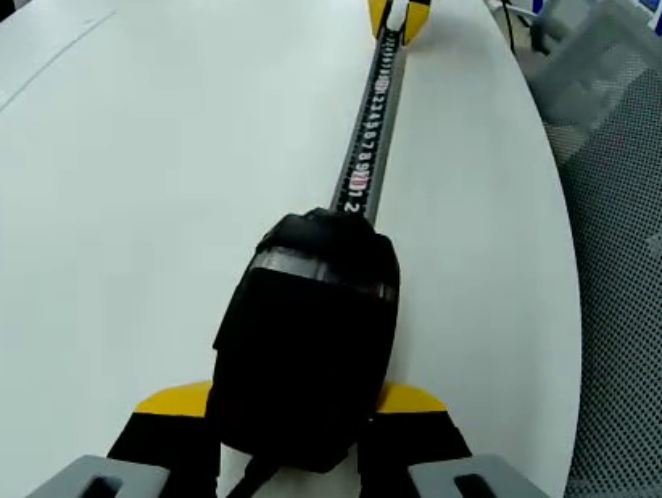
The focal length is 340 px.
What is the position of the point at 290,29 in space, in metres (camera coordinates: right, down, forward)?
(-0.040, -0.241, 0.320)

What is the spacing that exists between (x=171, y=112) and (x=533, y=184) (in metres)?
0.297

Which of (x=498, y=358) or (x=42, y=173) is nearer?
(x=498, y=358)

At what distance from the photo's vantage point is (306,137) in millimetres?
233

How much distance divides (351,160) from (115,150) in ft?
0.589

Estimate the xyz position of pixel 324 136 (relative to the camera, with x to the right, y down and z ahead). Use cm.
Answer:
(-0.4, -8.1, 23.5)

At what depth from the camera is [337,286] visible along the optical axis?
0.274 feet

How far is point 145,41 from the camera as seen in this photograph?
30.4 centimetres

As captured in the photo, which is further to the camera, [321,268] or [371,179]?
[371,179]

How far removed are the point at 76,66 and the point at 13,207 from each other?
216 mm

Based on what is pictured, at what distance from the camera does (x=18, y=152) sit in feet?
0.693

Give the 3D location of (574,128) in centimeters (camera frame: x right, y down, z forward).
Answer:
(25.6, -11.8, 27.1)

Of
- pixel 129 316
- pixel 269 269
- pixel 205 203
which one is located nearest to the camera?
pixel 269 269

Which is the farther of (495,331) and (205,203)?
(205,203)

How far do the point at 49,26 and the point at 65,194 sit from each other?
52.2 centimetres

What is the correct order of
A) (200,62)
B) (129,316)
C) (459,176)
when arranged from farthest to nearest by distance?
1. (200,62)
2. (459,176)
3. (129,316)

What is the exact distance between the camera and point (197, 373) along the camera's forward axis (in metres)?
0.154

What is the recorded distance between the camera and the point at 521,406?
0.158 m

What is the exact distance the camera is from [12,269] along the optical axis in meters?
0.161

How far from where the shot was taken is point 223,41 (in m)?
0.301

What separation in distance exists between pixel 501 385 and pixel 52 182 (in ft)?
1.113

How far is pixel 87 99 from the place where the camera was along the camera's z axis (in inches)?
9.77

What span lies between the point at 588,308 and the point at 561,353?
0.064 metres
